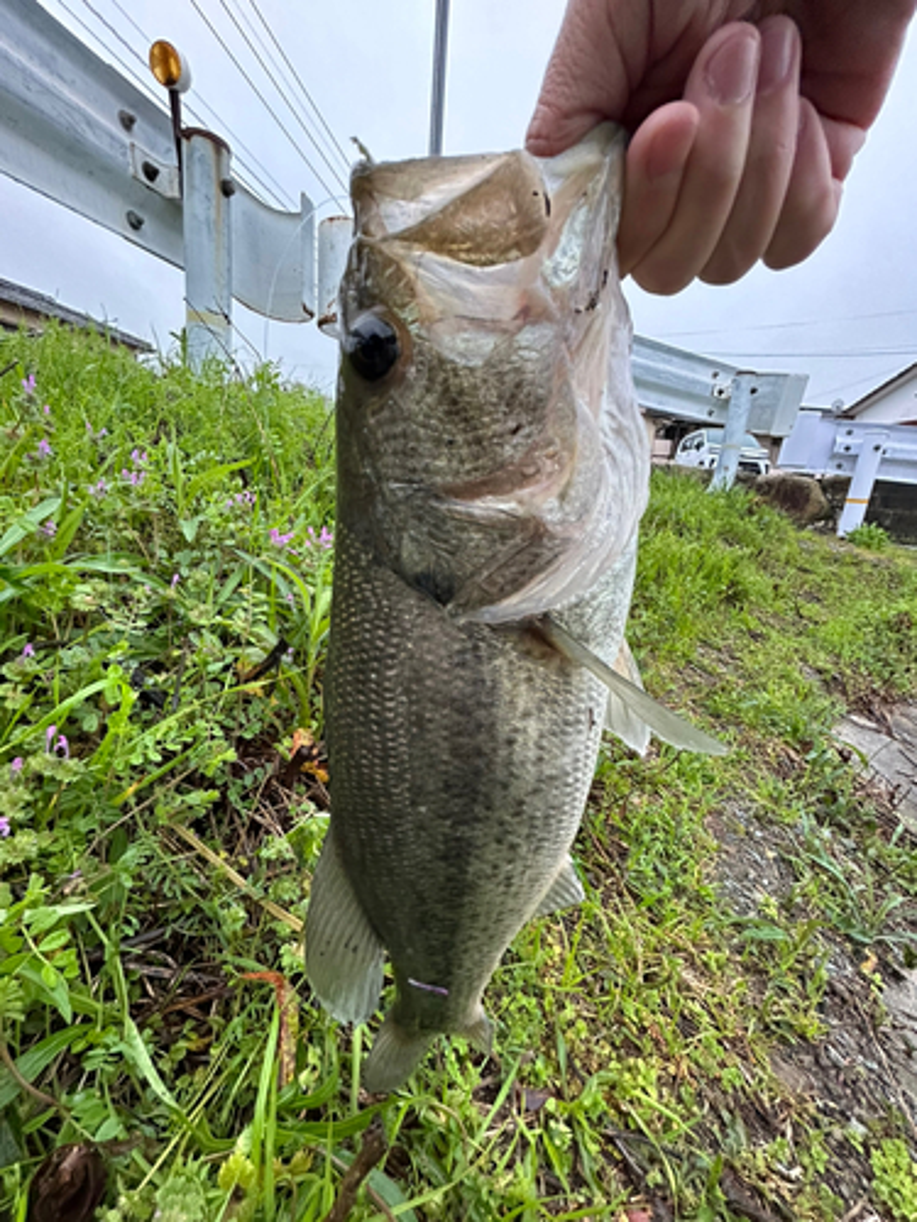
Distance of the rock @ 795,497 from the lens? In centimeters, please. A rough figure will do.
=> roughly 465 centimeters
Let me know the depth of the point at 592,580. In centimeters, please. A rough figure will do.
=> roughly 60 centimeters
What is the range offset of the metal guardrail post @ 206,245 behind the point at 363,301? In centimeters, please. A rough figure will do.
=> roughly 119 centimeters
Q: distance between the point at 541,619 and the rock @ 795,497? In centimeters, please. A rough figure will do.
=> roughly 468 centimeters
